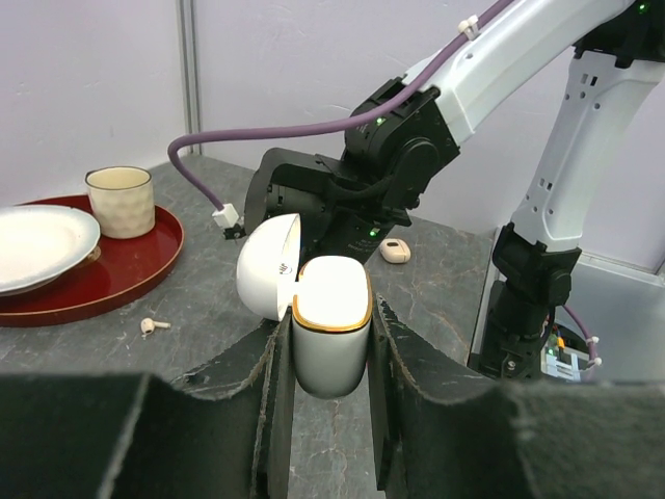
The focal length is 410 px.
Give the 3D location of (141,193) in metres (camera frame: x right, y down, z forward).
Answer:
(-0.289, -0.085, 0.595)

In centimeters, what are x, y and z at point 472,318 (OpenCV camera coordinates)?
(18.5, 9.3, 56.1)

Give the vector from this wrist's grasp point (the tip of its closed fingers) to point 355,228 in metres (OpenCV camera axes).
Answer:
(0.016, -0.037, 0.175)

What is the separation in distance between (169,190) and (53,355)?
1.391 feet

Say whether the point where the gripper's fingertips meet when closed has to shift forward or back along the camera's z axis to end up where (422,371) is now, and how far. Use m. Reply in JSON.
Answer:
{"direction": "back", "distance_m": 0.069}

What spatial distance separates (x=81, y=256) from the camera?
506mm

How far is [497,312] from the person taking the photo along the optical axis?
1.712ft

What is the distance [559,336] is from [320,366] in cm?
54.4

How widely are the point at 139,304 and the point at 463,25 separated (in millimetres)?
466

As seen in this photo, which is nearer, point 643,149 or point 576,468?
point 576,468

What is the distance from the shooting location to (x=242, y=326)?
1.635 feet

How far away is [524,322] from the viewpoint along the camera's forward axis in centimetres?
49.6

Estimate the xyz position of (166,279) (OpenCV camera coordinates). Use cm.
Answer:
(-23.6, 3.8, 55.7)

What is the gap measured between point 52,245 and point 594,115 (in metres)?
0.657

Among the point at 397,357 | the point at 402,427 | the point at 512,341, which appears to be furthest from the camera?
the point at 512,341

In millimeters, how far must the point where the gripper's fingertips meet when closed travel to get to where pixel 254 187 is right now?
185

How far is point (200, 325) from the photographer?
49.0cm

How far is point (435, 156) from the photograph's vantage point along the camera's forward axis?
0.975 ft

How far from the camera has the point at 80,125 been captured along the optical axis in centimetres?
72.3

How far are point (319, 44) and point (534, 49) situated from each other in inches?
22.47

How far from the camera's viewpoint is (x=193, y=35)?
2.845 feet

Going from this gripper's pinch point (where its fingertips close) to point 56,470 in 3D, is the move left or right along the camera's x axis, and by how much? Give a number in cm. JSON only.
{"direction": "left", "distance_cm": 1.9}

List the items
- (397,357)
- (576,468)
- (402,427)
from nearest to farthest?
(576,468) < (402,427) < (397,357)

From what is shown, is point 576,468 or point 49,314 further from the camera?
point 49,314

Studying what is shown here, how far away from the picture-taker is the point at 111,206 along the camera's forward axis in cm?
58.0

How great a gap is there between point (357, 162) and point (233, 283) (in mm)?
311
